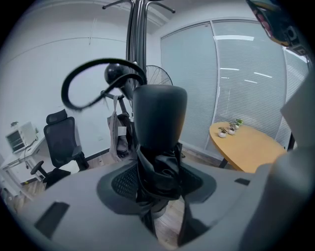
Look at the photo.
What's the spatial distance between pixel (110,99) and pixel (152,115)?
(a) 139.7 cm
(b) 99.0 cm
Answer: a
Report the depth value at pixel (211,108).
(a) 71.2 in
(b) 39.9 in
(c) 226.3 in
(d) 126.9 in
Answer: b
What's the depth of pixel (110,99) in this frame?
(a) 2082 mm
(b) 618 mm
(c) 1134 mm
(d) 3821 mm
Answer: c
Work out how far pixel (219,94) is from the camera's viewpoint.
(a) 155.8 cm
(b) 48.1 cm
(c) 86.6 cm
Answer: c
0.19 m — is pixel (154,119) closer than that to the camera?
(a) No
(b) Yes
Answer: b
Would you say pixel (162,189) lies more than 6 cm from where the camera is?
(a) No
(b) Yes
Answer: b
